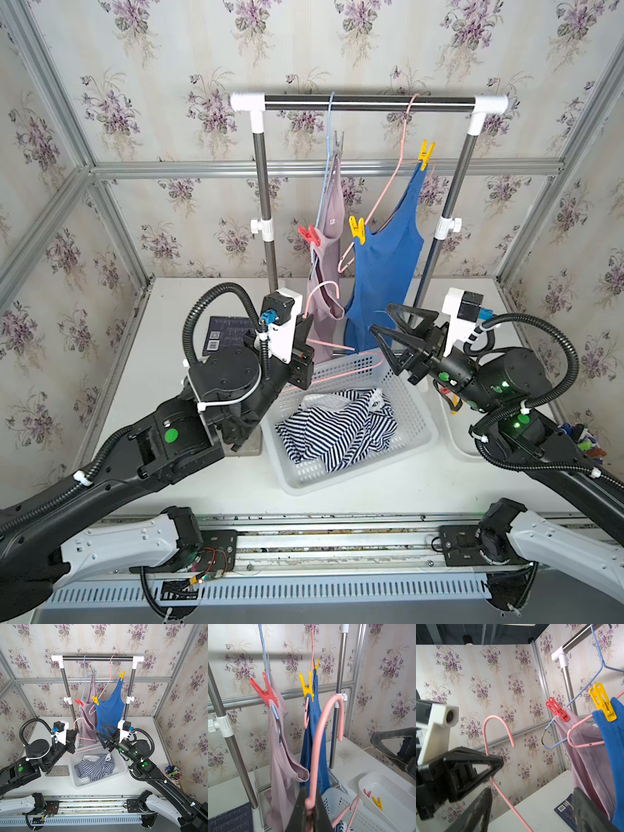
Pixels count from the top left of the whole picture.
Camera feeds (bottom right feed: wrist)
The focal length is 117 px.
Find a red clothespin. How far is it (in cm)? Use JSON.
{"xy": [558, 711], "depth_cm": 23.3}
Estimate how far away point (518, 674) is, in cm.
81.4
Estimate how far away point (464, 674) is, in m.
0.659
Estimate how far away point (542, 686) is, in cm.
87.8
